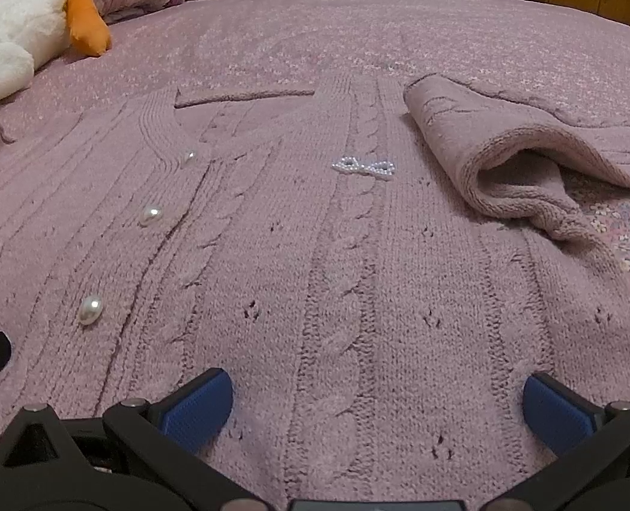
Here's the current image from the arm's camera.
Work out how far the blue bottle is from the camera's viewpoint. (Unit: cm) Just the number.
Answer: Not in frame
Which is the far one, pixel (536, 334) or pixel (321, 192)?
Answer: pixel (321, 192)
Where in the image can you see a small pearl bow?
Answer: (363, 167)
